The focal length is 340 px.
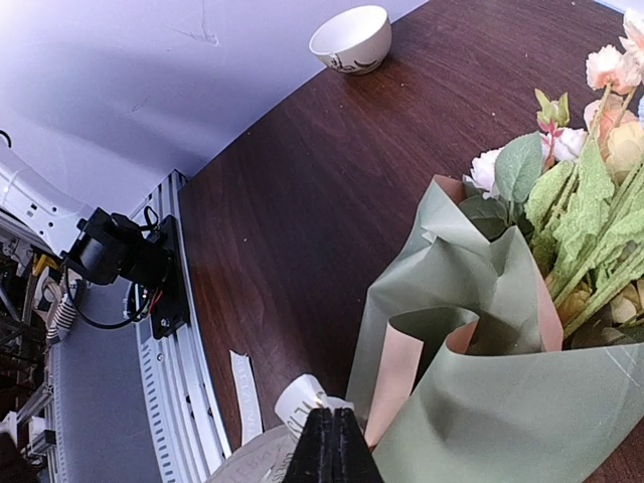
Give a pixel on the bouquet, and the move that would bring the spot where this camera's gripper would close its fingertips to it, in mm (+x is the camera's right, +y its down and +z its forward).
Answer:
[483,403], offset (55, 5, 14)

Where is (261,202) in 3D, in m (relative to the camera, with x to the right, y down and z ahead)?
(-0.082, -0.046, 0.420)

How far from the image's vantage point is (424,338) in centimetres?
17.1

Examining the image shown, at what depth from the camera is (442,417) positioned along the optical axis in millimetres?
113

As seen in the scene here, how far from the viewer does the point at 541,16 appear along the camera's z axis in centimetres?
33.0

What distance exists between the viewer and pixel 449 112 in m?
0.339

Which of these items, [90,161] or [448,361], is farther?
[90,161]

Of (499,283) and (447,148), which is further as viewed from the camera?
(447,148)

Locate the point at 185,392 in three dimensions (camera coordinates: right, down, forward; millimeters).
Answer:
(-167, 181, 352)

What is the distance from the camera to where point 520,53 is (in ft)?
1.059

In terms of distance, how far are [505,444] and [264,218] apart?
1.149 feet

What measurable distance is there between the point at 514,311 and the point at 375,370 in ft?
0.285

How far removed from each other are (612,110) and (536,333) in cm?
17.8

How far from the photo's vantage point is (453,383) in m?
0.109

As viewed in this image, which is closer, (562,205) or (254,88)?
(562,205)

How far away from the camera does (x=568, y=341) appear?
0.523 ft

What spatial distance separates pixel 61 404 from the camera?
0.489 metres

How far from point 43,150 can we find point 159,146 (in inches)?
8.78
